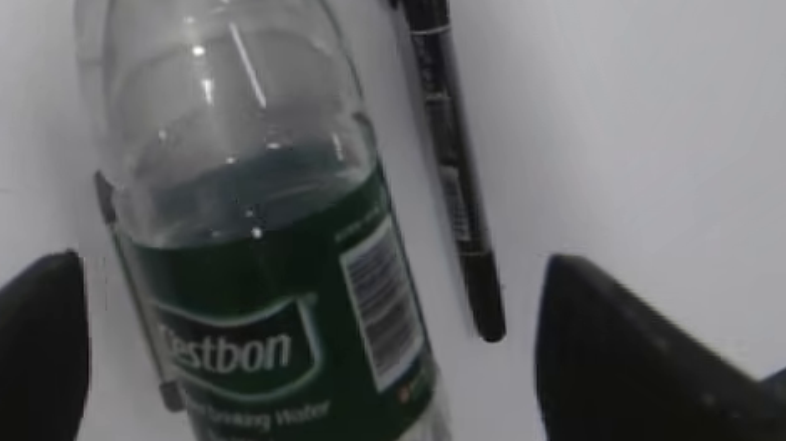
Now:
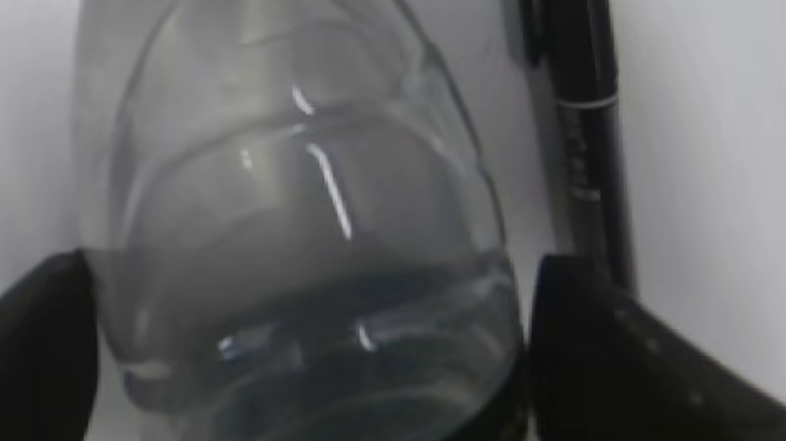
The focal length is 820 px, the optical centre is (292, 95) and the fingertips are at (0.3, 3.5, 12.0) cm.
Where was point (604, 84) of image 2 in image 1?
[440, 16]
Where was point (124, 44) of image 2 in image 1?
out of view
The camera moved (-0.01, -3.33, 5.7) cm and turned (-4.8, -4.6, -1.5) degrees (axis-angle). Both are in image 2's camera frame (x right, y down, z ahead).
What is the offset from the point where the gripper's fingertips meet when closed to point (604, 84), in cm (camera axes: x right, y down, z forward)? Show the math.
In image 1: (440, 16)
Lens distortion: small
Corrected for the turn = (440, 16) rotated by (4.8, 4.6, 1.5) degrees = (514, -51)
Shift in y = -51 - 84 = -135 px
Pixels from centre = -51 - 95 = -146 px
Depth = (focal length * move down - pixels from centre * move ahead) / shift = (820 * (-3.33) - (-146) * 5.7) / (-135) = (-2730.6 - (-832.2)) / (-135) = -1898.4 / (-135) = 14.1 cm
Right of the camera = (x - centre x) * depth / focal length = (604 - 292) * 14.1 / 820 = 5.4 cm
Down from the camera = (y - centre y) * depth / focal length = (84 - 95) * 14.1 / 820 = -0.2 cm
Offset = (right, down, depth) - fingertips = (5.4, -0.2, 14.1) - (0.3, 3.5, 12.0) = (5.1, -3.7, 2.1) cm
Between the fingers? no
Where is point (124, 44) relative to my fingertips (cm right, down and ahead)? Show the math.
In image 1: out of view, so can't triangulate
Depth: about 12.6 cm
Right of the camera = (x - centre x) * depth / focal length = (124 - 292) * 12.6 / 820 = -2.6 cm
Down from the camera = (y - centre y) * depth / focal length = (44 - 95) * 12.6 / 820 = -0.8 cm
Offset = (right, down, depth) - fingertips = (-2.6, -0.8, 12.6) - (0.3, 3.5, 12.0) = (-2.9, -4.3, 0.6) cm
Between the fingers? no
